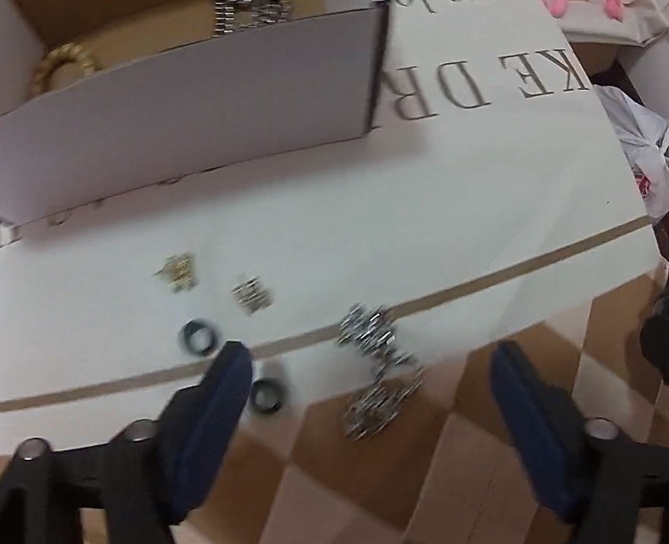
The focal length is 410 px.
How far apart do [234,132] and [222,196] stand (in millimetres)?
29

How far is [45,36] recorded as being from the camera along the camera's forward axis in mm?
169

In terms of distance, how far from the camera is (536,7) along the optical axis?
0.185 m

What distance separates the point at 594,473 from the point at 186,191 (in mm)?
164

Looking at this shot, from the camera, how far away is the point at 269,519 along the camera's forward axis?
5.21 inches

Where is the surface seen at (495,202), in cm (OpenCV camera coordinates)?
(6.6, -2.8, 15.8)

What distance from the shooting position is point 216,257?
0.504ft

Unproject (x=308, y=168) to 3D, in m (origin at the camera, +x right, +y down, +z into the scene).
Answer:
(-0.011, -0.041, 0.161)

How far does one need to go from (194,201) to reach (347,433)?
10.6 cm

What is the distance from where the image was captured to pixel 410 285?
0.151 metres

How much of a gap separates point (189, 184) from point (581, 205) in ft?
0.556

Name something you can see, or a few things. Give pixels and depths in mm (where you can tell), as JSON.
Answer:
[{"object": "open white cardboard box", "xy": [167, 116], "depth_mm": 118}, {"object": "silver chain", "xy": [378, 371]}, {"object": "silver bracelet", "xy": [244, 5]}, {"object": "cloth-covered table", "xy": [436, 237], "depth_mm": 155}, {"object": "gold bracelet", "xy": [65, 56]}]

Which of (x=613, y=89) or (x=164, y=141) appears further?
(x=613, y=89)

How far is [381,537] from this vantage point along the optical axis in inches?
5.13

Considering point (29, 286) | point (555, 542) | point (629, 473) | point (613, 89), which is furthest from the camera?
point (613, 89)

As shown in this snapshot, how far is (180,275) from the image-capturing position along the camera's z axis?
152 millimetres

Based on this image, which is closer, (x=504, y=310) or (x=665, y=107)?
(x=504, y=310)

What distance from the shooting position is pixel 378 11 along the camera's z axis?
94 millimetres
